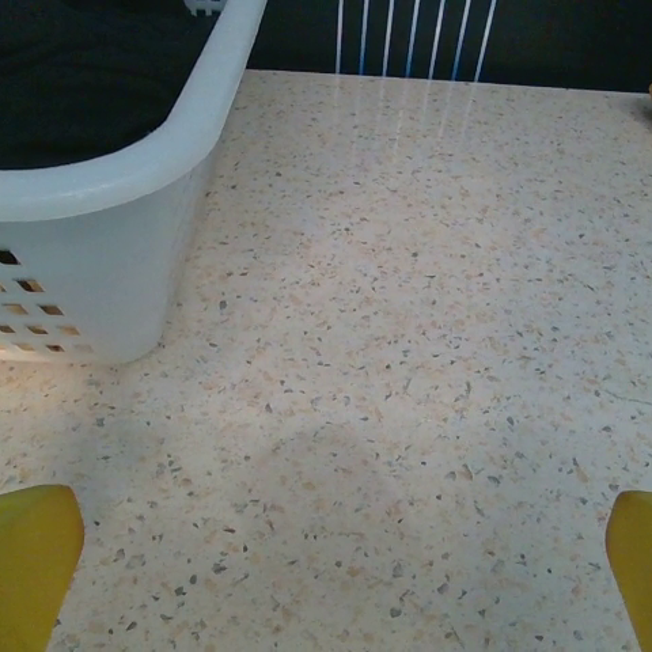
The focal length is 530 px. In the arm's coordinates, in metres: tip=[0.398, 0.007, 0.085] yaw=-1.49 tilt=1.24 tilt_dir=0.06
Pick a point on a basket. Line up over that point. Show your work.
Basket: at (103, 184)
Going straight down, the gripper lands at: (324, 633)
Offset right in the picture ≈ -0.050 m
Offset up in the picture ≈ 0.052 m
Picture right, in the arm's axes = (cos(yaw), sin(yaw)) = (cos(-1.49), sin(-1.49)) = (0.081, -0.997)
Picture up, in the arm's axes = (-sin(yaw), cos(yaw)) = (0.997, 0.081)
Move = offset right × picture right + offset up × picture up = -0.050 × (0.081, -0.997) + 0.052 × (0.997, 0.081) = (0.048, 0.054) m
Target = tip + move = (0.398, 0.007) + (0.048, 0.054) = (0.446, 0.061) m
Distance to move = √(0.048² + 0.054²) = 0.072 m
Lined up already (within 0.02 m)? 0.072 ≥ 0.02, so no
